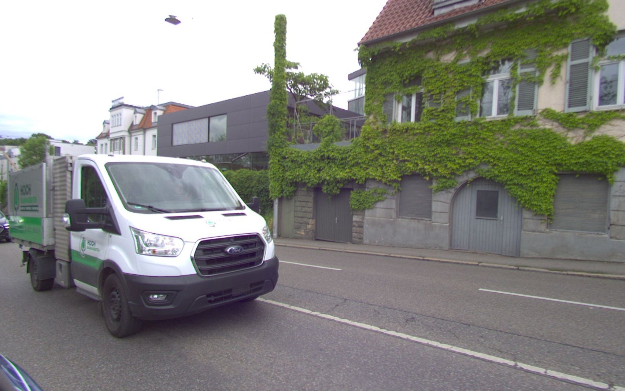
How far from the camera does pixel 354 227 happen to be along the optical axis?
1350 cm

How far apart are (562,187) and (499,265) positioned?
2762 millimetres

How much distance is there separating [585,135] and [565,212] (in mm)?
1899

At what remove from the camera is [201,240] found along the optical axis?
5071 millimetres

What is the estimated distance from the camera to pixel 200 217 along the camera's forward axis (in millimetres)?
5201

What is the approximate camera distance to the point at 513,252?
1016 centimetres

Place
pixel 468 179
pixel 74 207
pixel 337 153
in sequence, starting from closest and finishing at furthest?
pixel 74 207 < pixel 468 179 < pixel 337 153

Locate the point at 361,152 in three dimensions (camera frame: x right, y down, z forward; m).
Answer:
(1.78, -1.48, 13.09)

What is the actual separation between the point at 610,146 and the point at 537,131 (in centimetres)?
158

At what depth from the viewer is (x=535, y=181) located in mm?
9612

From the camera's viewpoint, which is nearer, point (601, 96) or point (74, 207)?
point (74, 207)

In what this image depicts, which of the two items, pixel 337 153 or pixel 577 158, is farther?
pixel 337 153

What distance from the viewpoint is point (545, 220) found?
9515mm

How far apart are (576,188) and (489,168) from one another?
210 cm

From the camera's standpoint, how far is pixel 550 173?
939 centimetres

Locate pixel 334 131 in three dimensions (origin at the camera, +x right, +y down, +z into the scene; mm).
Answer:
(887, -2449, 14423)

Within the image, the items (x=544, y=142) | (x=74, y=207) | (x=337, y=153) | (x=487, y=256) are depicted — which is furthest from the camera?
(x=337, y=153)

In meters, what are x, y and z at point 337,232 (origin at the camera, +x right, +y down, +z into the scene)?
(0.99, 1.41, 14.33)

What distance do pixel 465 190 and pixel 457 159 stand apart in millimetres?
986

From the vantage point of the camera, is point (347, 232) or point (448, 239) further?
point (347, 232)

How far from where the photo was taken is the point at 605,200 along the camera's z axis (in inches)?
348

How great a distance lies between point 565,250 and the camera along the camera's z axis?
9.22 metres

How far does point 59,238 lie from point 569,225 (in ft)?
36.0
